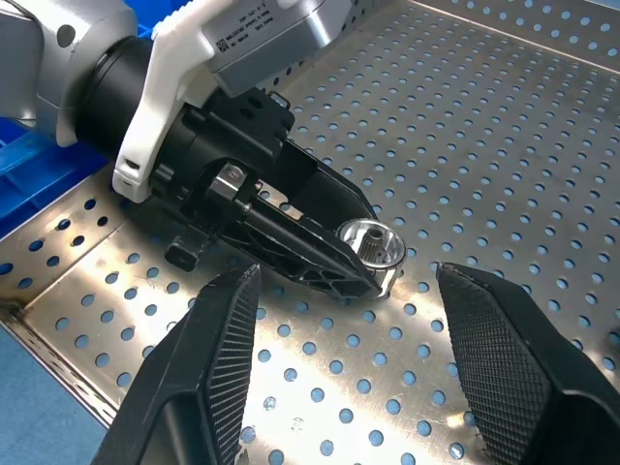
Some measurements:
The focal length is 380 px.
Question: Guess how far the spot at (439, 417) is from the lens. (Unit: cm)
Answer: The spot at (439, 417) sits about 16.9 cm away.

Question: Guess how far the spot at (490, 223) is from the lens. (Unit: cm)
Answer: The spot at (490, 223) sits about 23.2 cm away.

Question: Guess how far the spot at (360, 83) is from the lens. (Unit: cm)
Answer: The spot at (360, 83) sits about 29.8 cm away.

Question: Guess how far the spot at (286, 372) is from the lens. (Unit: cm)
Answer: The spot at (286, 372) sits about 17.7 cm away.

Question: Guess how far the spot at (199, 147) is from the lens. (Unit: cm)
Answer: The spot at (199, 147) sits about 14.3 cm away.

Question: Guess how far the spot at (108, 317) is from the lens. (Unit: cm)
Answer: The spot at (108, 317) sits about 18.9 cm away.

